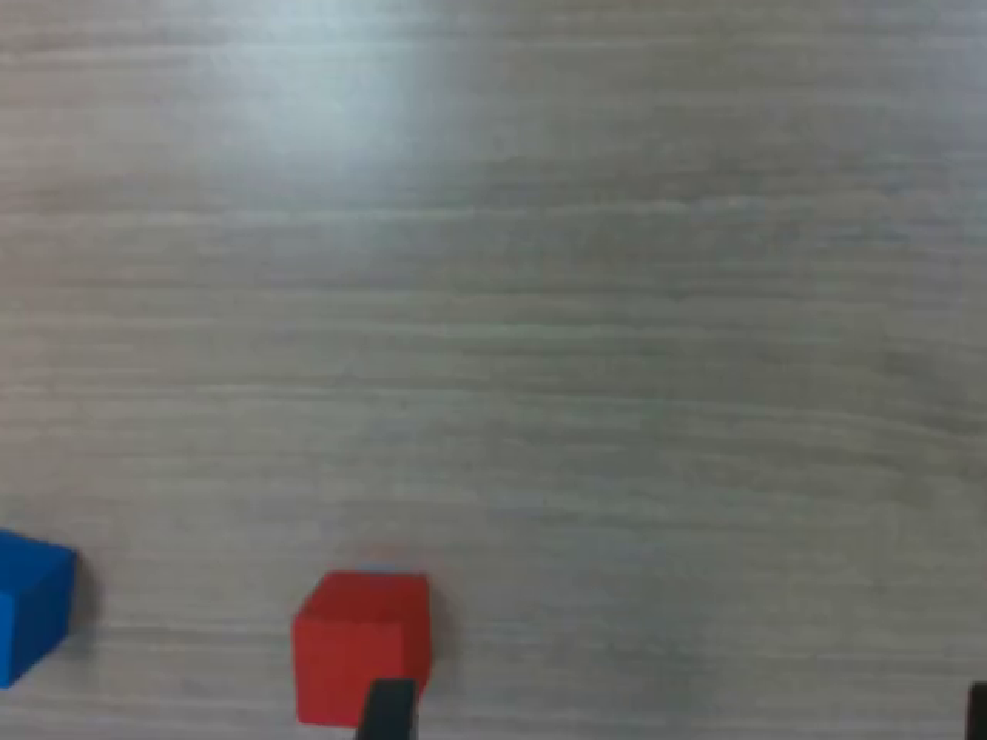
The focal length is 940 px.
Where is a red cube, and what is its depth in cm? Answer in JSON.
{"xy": [363, 645], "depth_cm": 20.7}
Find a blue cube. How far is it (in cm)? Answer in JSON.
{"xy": [31, 606], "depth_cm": 22.4}
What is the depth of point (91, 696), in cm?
24.9
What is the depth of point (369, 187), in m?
0.213
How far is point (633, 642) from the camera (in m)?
0.226
